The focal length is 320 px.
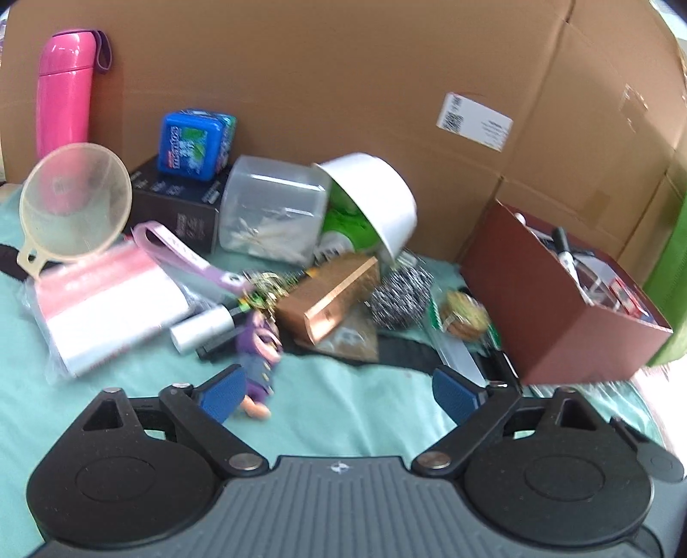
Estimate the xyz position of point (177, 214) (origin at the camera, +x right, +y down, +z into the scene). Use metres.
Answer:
(-0.127, -0.060, 0.224)

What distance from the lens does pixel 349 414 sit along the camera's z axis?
0.190m

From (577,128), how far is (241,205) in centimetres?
39.0

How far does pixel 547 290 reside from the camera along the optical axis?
24.2 cm

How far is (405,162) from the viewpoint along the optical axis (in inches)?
12.08

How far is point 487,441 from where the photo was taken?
0.068 metres

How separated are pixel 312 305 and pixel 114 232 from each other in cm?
15.1

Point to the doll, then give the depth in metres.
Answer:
(258, 348), 0.186 metres

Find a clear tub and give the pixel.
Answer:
(271,210)

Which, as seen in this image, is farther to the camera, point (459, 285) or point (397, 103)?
point (459, 285)

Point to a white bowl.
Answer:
(378, 202)

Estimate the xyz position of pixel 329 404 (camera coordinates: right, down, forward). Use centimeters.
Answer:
(-0.6, 7.2, 19.3)

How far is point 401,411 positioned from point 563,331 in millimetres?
154

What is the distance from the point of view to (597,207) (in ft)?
1.130

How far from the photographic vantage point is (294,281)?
0.838 ft

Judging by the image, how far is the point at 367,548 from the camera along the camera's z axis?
0.124 ft

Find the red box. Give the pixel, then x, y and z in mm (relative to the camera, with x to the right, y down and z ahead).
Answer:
[554, 296], at (188, 5, 232)

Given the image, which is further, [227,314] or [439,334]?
[439,334]

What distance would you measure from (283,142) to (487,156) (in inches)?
8.64

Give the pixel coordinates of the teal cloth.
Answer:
[344, 412]

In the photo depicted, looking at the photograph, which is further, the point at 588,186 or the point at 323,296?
the point at 588,186

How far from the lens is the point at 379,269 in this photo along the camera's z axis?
0.891 feet
